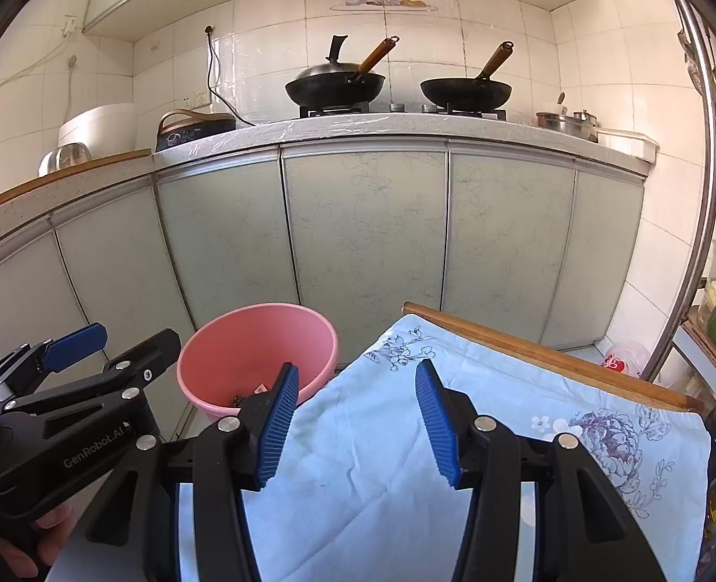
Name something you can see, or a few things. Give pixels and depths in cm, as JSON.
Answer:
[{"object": "table", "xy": [546, 354], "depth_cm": 32.3}, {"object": "tablecloth", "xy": [379, 453], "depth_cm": 24.3}]

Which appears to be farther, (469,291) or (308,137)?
(469,291)

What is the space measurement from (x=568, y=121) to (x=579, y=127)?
4.3 cm

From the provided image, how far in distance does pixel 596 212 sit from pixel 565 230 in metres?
0.14

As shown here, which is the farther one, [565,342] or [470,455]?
[565,342]

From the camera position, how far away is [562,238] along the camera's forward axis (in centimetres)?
70.9

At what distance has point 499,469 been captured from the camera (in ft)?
0.18

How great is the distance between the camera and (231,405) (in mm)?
446

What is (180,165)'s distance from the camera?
0.62 m

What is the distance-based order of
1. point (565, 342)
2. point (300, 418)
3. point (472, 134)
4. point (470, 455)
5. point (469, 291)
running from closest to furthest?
point (470, 455) → point (300, 418) → point (472, 134) → point (469, 291) → point (565, 342)

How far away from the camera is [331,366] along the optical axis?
0.34 m

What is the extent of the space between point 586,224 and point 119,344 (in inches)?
51.51

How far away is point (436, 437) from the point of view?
8.0cm

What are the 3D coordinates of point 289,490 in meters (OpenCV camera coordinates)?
(-0.059, 0.173, 0.208)

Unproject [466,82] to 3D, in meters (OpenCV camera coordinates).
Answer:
(0.319, -0.615, 0.663)

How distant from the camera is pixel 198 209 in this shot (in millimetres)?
684

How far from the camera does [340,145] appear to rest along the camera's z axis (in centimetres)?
61.8

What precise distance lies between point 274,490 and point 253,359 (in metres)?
0.30
